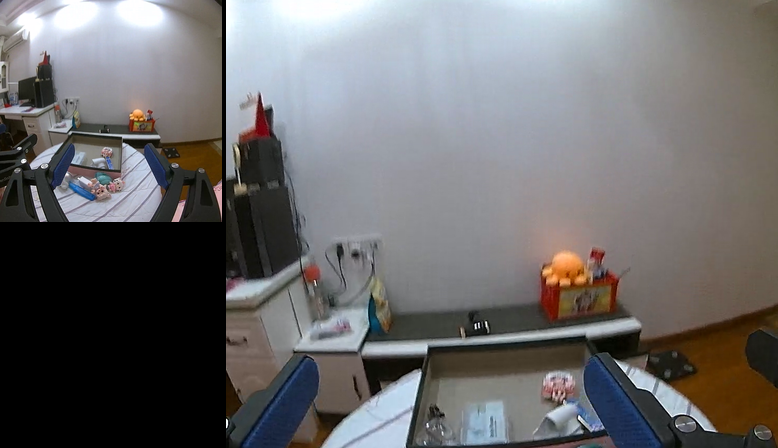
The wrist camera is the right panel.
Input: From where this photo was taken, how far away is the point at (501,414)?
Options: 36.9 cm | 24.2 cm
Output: 36.9 cm
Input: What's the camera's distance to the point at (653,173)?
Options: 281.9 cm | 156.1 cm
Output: 156.1 cm
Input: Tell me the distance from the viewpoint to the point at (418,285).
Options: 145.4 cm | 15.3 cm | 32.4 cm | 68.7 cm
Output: 145.4 cm
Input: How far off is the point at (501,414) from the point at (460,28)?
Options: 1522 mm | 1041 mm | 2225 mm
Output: 1522 mm
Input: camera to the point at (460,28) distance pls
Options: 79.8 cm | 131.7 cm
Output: 131.7 cm
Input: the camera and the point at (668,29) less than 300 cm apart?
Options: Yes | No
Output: Yes
